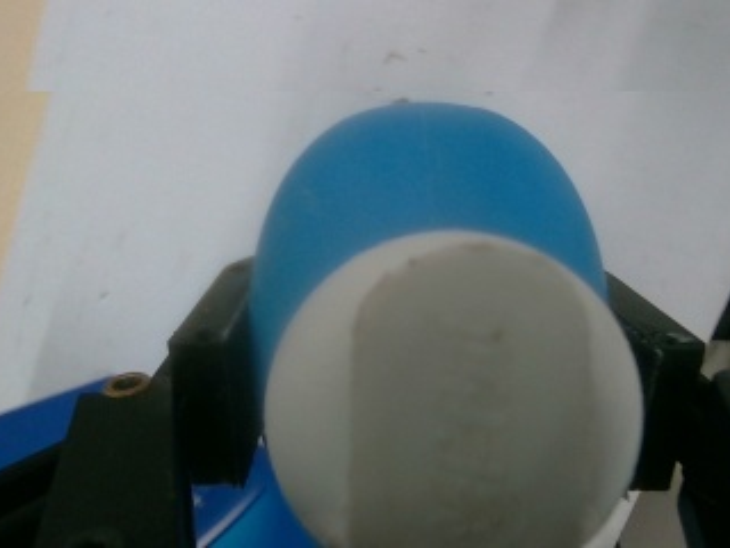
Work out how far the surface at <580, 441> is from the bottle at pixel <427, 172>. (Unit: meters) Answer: 0.043 meters
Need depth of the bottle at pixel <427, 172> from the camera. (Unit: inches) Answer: 3.0 inches
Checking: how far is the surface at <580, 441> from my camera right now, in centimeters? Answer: 6.2 centimeters
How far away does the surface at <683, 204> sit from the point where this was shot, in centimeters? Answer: 31.2 centimeters
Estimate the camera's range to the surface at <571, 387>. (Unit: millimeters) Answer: 62 millimeters
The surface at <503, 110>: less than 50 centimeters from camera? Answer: Yes
